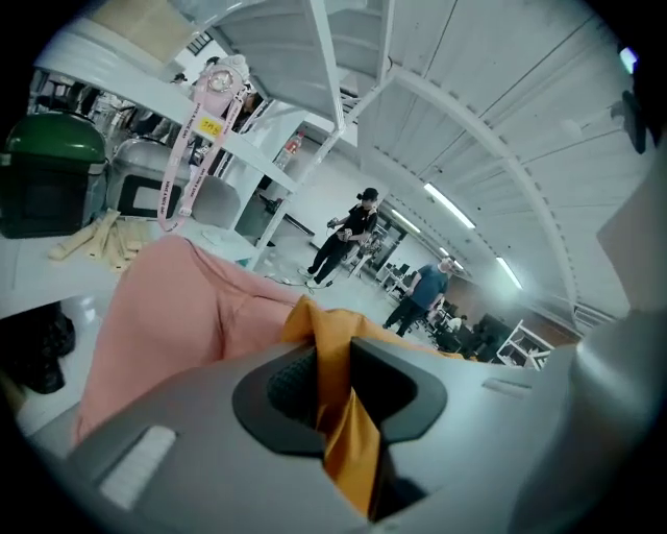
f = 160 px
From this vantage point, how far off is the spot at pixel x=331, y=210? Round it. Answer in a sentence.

By my estimate, the spot at pixel x=331, y=210 is 4.3 meters from the camera.

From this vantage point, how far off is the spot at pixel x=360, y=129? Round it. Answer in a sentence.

By my estimate, the spot at pixel x=360, y=129 is 2.3 meters from the camera.

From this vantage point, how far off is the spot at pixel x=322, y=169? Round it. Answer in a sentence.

By my estimate, the spot at pixel x=322, y=169 is 4.0 meters from the camera.

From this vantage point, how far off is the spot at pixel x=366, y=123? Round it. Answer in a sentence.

By my estimate, the spot at pixel x=366, y=123 is 2.1 meters from the camera.

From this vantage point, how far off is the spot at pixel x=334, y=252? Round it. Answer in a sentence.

By my estimate, the spot at pixel x=334, y=252 is 2.3 meters from the camera.

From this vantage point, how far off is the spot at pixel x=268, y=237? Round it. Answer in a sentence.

By my estimate, the spot at pixel x=268, y=237 is 0.9 meters from the camera.

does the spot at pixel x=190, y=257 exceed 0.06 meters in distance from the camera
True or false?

True.

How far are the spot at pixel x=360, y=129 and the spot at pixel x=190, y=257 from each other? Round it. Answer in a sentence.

The distance of the spot at pixel x=360, y=129 from the spot at pixel x=190, y=257 is about 3.3 meters.

